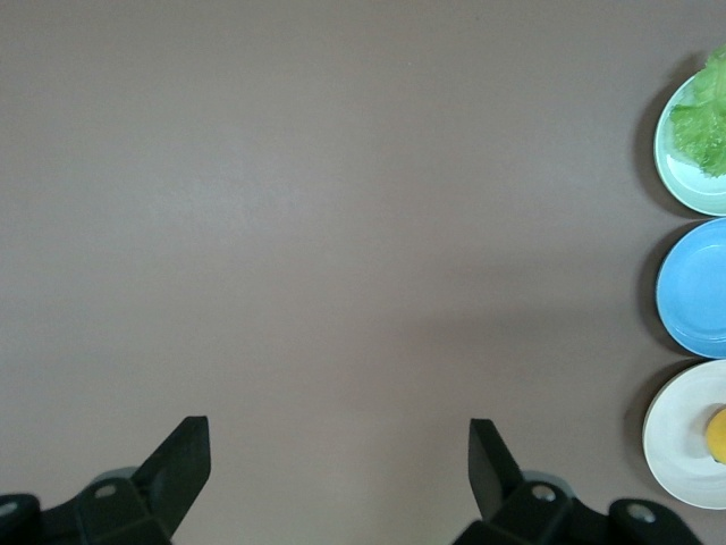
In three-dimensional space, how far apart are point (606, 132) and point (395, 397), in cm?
About 47.6 centimeters
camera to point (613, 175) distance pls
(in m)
About 0.605 meters
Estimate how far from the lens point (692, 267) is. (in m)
About 0.605 meters
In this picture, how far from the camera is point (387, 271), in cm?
About 62.6 centimeters
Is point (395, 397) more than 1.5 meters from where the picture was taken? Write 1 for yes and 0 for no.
0
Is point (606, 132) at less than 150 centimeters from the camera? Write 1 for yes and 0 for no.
1
